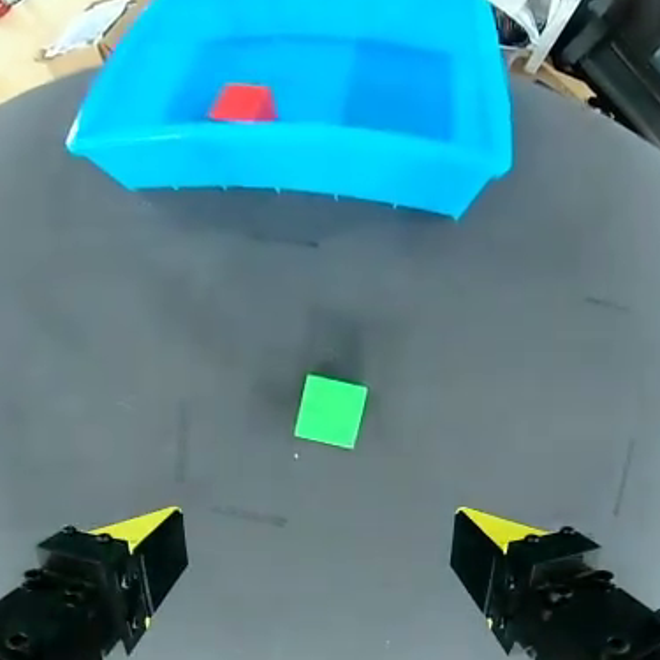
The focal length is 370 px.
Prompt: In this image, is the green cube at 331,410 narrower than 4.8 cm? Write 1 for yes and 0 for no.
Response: 1

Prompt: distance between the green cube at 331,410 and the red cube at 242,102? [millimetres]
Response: It comes to 180 mm.

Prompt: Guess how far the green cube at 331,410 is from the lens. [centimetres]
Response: That's 16.8 cm.

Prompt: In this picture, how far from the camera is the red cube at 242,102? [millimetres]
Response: Approximately 163 mm.

